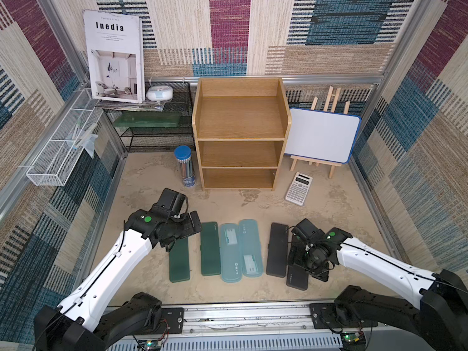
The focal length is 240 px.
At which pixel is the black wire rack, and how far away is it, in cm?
(173, 127), 95.9 cm
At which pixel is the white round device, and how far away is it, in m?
(156, 93), 0.875 m
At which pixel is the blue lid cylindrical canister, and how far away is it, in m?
(182, 153), 0.938 m
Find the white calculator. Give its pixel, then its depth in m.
(298, 192), 1.042 m
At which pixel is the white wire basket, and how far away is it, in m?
(50, 168), 0.708 m
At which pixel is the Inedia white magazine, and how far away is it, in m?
(116, 54), 0.795 m
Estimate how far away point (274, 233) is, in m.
0.923
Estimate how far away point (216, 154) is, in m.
0.964
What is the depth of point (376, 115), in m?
1.043
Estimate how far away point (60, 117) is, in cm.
79.0
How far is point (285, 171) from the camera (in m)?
1.139
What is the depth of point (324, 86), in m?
1.011
